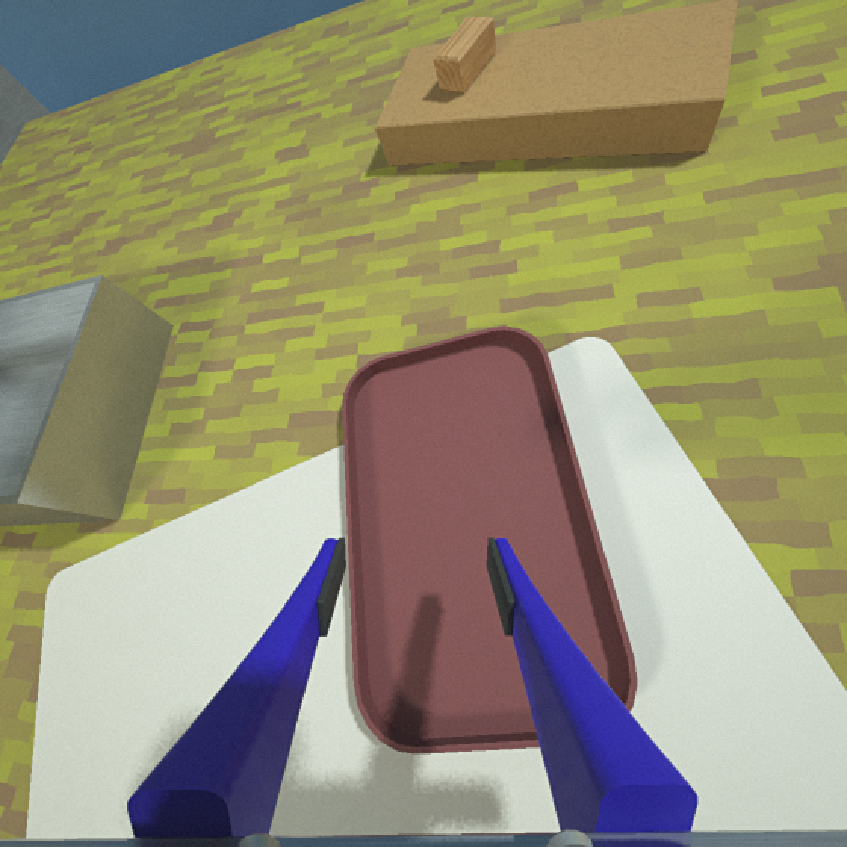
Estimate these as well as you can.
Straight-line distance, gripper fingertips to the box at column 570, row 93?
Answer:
24.8 cm.
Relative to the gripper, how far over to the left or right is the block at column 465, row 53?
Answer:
Right: 2.7 cm.
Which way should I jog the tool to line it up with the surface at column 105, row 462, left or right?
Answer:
Left.
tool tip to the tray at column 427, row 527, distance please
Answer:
5.7 cm.
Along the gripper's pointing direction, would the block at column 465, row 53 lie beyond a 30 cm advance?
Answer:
Nope.
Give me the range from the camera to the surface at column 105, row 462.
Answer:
22.7 cm.
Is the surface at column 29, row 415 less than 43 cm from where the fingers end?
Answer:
Yep.
